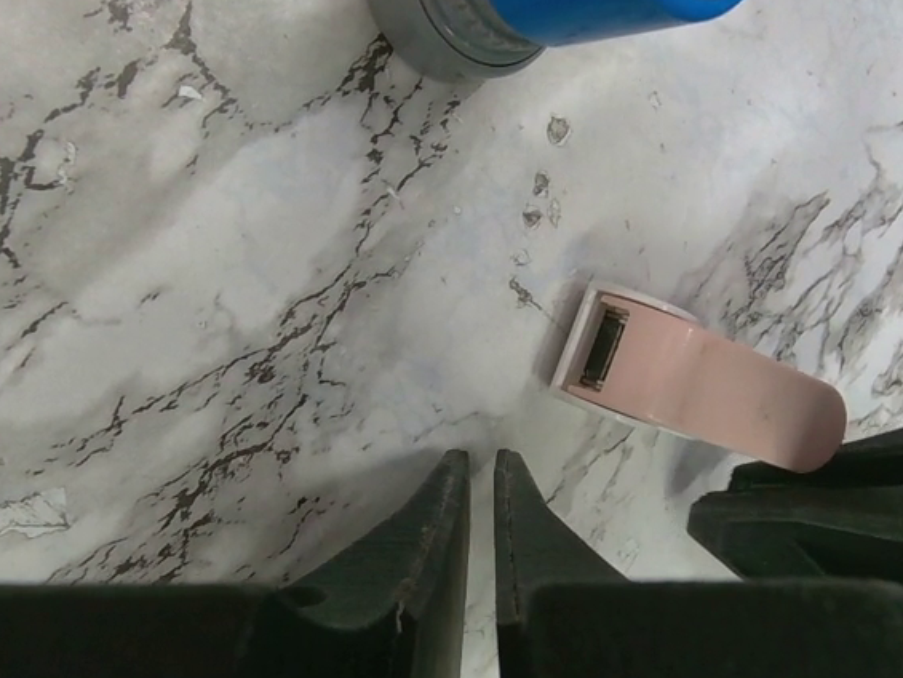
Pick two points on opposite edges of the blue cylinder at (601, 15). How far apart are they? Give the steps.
True size ≈ 3.0 cm
Edge pixels: (499, 15), (720, 15)
Apparent size = 720 - 499 = 221 px
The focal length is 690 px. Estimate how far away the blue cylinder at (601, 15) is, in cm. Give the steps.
Depth = focal length × true size / apparent size = 690 × 3.0 / 221 = 9.4 cm
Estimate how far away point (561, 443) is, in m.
0.171
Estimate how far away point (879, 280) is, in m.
0.232
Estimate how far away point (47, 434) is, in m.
0.109
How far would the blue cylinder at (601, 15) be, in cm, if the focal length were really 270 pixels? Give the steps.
Depth = focal length × true size / apparent size = 270 × 3.0 / 221 = 3.7 cm
